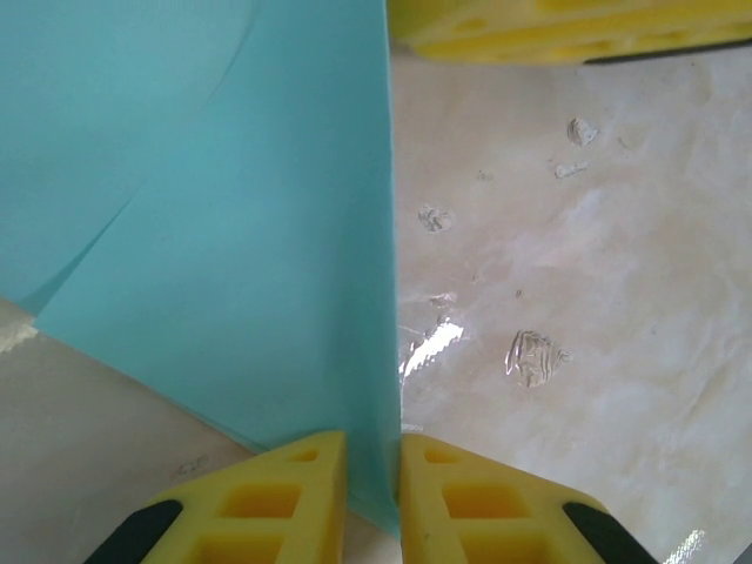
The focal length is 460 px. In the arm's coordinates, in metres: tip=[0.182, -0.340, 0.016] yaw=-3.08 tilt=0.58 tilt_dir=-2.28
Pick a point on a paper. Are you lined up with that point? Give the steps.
Paper: at (236, 288)
Where the gripper would land: (366, 449)
Gap right in the picture ≈ -0.026 m
Gap up in the picture ≈ 0.034 m
Picture right, in the arm's axes = (cos(yaw), sin(yaw)) = (cos(-3.08), sin(-3.08)) = (-0.998, -0.062)
Picture up, in the arm's axes = (-sin(yaw), cos(yaw)) = (0.062, -0.998)
Move = gap right · picture right + gap up · picture up = -0.026 · (-0.998, -0.062) + 0.034 · (0.062, -0.998) = (0.028, -0.032) m
Target = tip + move = (0.182, -0.340) + (0.028, -0.032) = (0.210, -0.372) m
Distance to move = √(0.028² + (-0.032)²) = 0.043 m
Lined up (within 0.02 m)? 0.043 ≥ 0.02, so no
